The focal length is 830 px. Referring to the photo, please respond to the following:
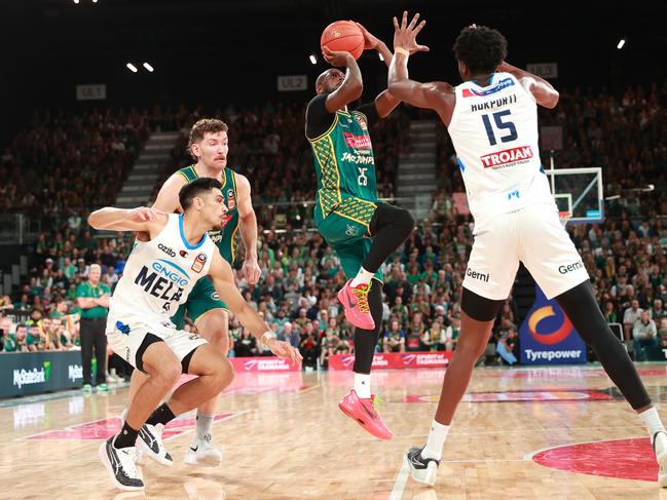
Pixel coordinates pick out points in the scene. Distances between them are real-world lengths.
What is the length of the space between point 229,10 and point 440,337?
44.5ft

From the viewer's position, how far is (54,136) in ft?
98.1

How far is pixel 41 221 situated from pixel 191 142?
18.3 meters

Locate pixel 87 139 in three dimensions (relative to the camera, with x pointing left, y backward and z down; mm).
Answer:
(8891, -29969, -4017)

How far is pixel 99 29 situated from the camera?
29484 mm

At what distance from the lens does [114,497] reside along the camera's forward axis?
173 inches

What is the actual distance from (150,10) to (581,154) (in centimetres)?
1411

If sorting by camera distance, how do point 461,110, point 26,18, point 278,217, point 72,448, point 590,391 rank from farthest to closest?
point 26,18
point 278,217
point 590,391
point 72,448
point 461,110

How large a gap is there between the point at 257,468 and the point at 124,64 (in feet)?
97.8

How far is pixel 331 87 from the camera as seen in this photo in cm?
580

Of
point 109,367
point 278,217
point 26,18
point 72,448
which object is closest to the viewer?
point 72,448

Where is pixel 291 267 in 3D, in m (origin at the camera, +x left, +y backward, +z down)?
(1.10, -21.55, 0.45)

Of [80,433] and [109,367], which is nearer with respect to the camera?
[80,433]

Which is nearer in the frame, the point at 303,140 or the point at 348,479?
the point at 348,479

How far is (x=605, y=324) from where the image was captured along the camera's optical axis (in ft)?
13.8

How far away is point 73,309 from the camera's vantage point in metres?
18.7

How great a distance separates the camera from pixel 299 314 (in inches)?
786

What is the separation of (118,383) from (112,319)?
10.8 meters

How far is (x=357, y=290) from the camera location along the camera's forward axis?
17.7 ft

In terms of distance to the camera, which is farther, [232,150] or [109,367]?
[232,150]

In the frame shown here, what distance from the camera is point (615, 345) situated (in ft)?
13.6

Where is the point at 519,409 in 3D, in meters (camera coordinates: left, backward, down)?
(-1.84, -8.20, 1.58)

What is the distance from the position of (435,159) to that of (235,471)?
2333cm
